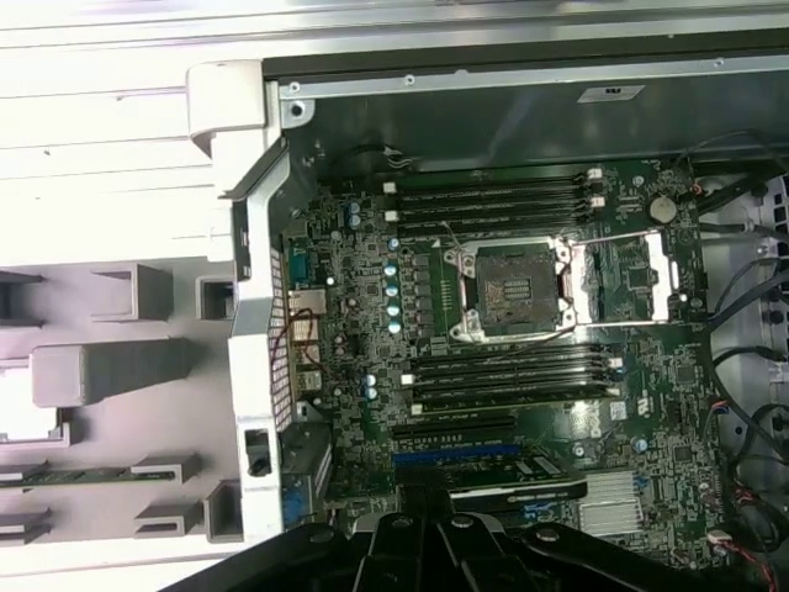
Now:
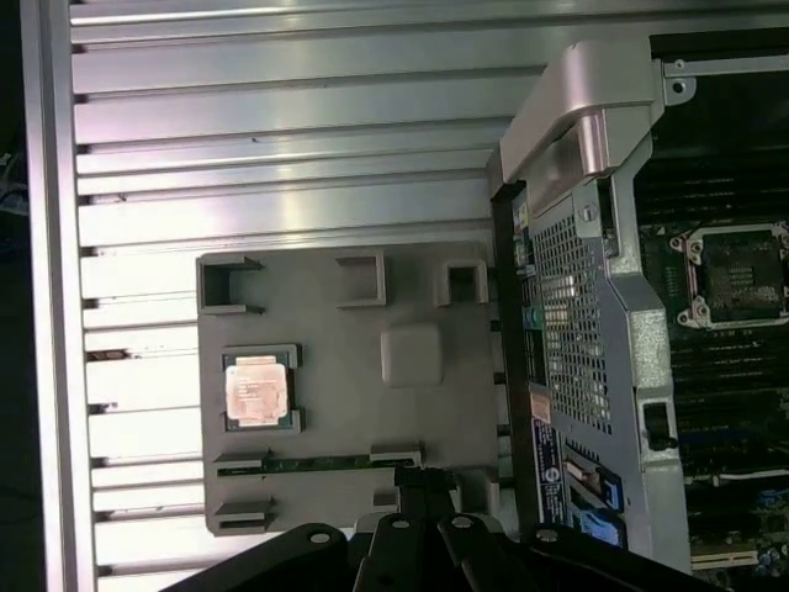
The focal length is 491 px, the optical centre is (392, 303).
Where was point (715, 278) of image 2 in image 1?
[489, 291]
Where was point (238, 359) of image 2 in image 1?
[8, 372]
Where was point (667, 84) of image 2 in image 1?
[285, 107]
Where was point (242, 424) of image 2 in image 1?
[11, 437]
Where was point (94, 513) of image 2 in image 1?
out of view
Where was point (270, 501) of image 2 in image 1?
[45, 513]
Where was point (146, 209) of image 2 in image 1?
out of view
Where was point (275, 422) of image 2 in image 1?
[45, 435]
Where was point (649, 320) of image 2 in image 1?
[247, 345]
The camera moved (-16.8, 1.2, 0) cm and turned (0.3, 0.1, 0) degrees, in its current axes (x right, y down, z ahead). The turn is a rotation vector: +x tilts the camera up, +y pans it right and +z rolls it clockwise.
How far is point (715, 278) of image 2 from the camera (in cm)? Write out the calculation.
In image 1: (489, 291)
Lens distortion: small
With the camera's turn undone = (489, 291) rotated by (-0.3, -0.1, 0) degrees = (488, 294)
Parallax in x = 488 − 715 = -227 px
Pixels from centre = 488 − 392 = 96 px
Depth = (focal length × move right − pixels from centre × move ahead) / parallax = (491 × (-16.8) − 96 × 0) / (-227) = (-8248.8 − 0) / (-227) = -8248.8 / (-227) = 36.3 cm
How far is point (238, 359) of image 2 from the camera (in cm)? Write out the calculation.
In image 1: (8, 372)
Lens distortion: small
With the camera's turn undone = (8, 372) rotated by (-0.3, -0.1, 0) degrees = (6, 375)
Parallax in x = 6 − 238 = -232 px
Pixels from centre = 6 − 392 = -386 px
Depth = (focal length × move right − pixels from centre × move ahead) / parallax = (491 × (-16.8) − (-386) × 0) / (-232) = (-8248.8 − 0) / (-232) = -8248.8 / (-232) = 35.6 cm
